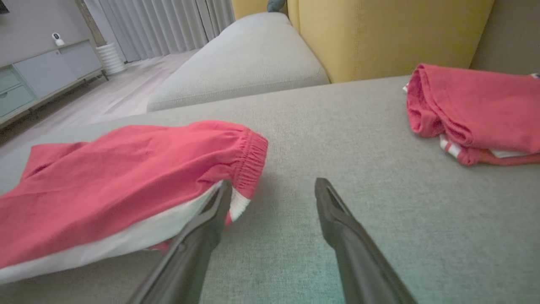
the yellow cushion seen at [379, 33] observed depth: 42.9 centimeters
the point at [372, 20] distance to camera: 41.8 centimeters
dist the point at [465, 230] to the yellow cushion seen at [379, 33]: 44.8 centimeters
sensor-to-point at [381, 222] distance: 15.3 centimeters
